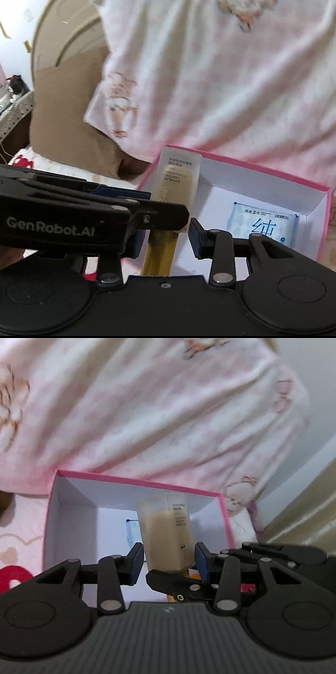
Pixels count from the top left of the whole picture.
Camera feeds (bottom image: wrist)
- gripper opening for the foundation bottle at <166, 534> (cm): 4.0
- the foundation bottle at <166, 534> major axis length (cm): 6.0
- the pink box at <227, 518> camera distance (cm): 34.0
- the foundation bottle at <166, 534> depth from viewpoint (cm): 14.9
